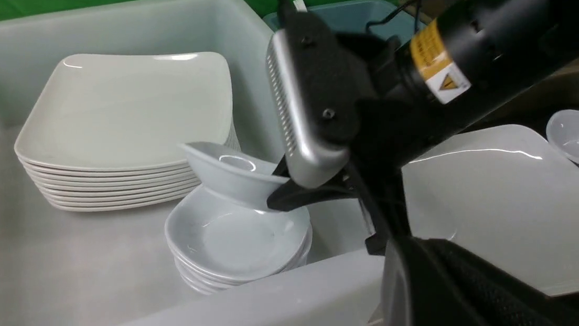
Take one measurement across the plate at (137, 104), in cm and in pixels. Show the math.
Physical size ≈ 24.3 cm
Edges: (30, 113), (231, 110)
Size in pixels = √((231 − 30)² + (113 − 110)²) = 201 px
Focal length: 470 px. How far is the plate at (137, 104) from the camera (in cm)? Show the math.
Depth = focal length × physical size / size in pixels = 470 × 24.3 / 201 = 56.8 cm
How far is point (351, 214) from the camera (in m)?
0.448
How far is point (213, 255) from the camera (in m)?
0.443
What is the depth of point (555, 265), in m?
0.483
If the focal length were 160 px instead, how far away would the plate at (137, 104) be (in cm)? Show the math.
Depth = focal length × physical size / size in pixels = 160 × 24.3 / 201 = 19.3 cm
